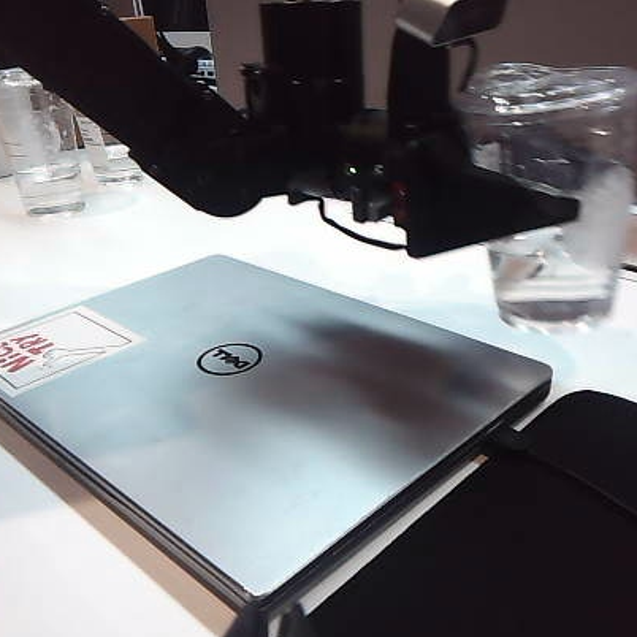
Operator: If a robot wrongly reported which side of the cup the laptop is on, what did it report, right or left?
Robot: right
Operator: If this photo were printed mirror-reversed across a two-page spread, which page would the cup be on, left or right?
Robot: left
Operator: With a dark bar growing down from the image's top, would the cup stay uncovered longer than the laptop?
Robot: no
Operator: Counting pixel rows from the top of the image, which of the cup or the laptop has the lower row index?
Robot: the cup
